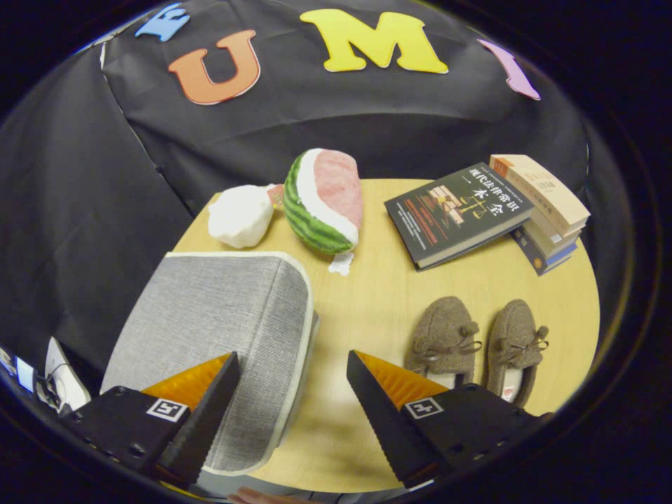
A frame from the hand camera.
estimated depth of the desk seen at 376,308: 0.340 meters
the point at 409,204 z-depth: 0.421 meters
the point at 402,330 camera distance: 0.308 meters
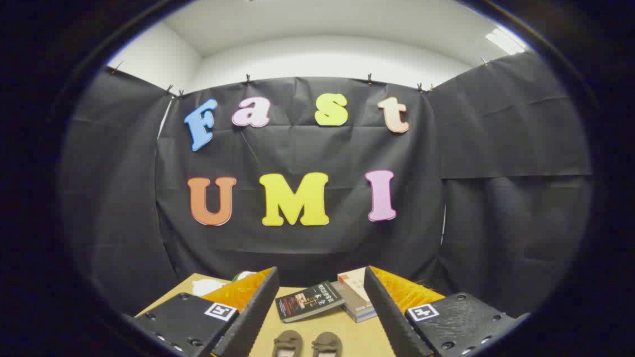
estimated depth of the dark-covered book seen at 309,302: 0.518 meters
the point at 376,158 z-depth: 0.990 meters
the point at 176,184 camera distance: 0.863 meters
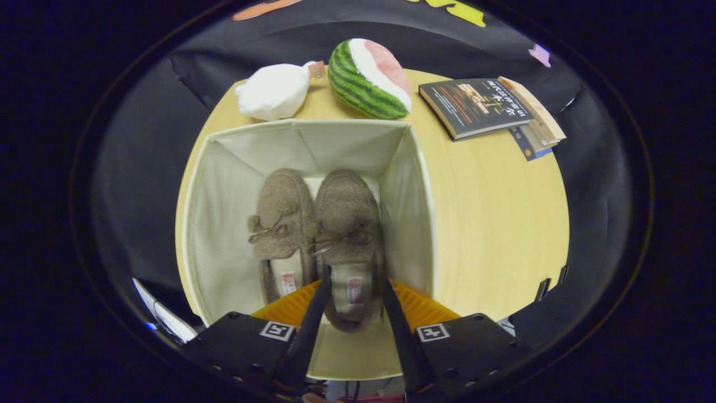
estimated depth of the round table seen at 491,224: 0.289 meters
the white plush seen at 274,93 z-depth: 0.224 meters
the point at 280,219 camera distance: 0.193 meters
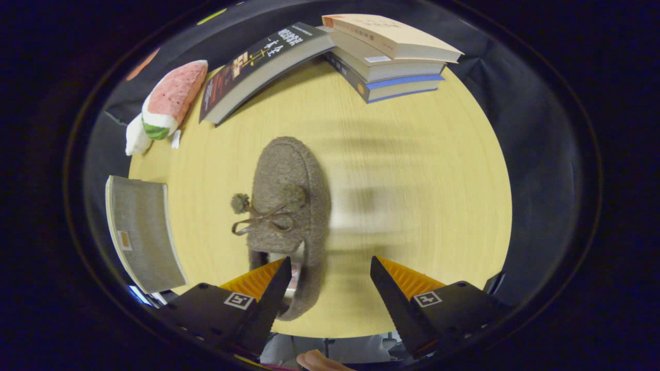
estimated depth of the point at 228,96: 0.177 meters
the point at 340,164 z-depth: 0.209 meters
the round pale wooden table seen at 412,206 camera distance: 0.193 meters
